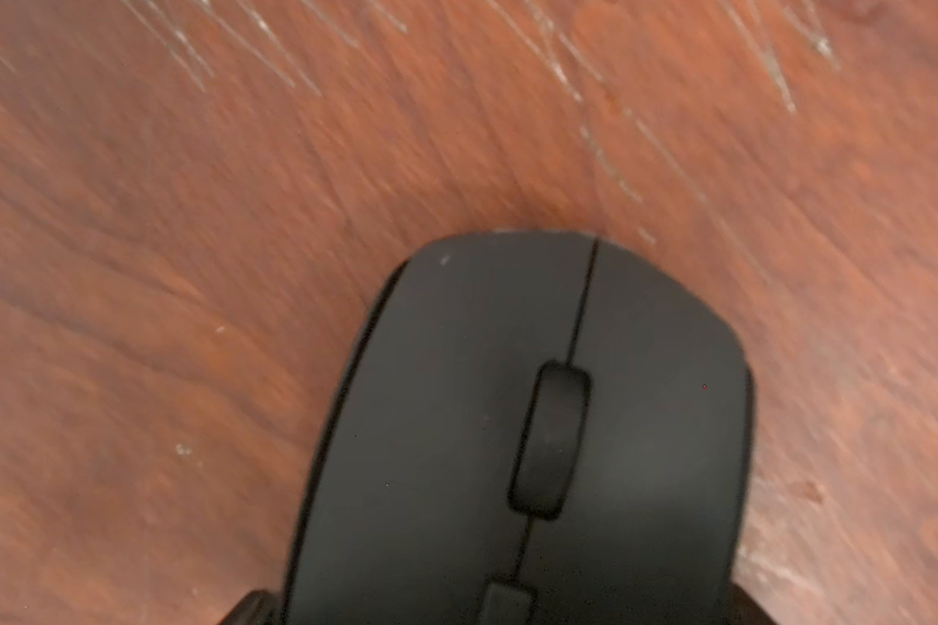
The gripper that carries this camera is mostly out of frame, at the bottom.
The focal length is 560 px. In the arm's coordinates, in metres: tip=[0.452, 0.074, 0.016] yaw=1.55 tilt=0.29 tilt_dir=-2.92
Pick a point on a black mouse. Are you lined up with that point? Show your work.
Black mouse: at (547, 361)
Going straight down, the gripper lands at: (498, 623)
Error right in the picture ≈ 0.008 m
Error up in the picture ≈ 0.047 m
Picture right, in the arm's axes = (cos(yaw), sin(yaw)) = (cos(1.55), sin(1.55)) = (0.021, 1.000)
Picture up, in the arm's axes = (-sin(yaw), cos(yaw)) = (-1.000, 0.021)
Move = error right × picture right + error up × picture up = 0.008 × (0.021, 1.000) + 0.047 × (-1.000, 0.021) = (-0.047, 0.009) m
New position = tip + move = (0.452, 0.074) + (-0.047, 0.009) = (0.405, 0.083) m
Length of the move = √((-0.047)² + 0.009²) = 0.048 m
Lined up (within 0.02 m)? 0.048 ≥ 0.02, so no
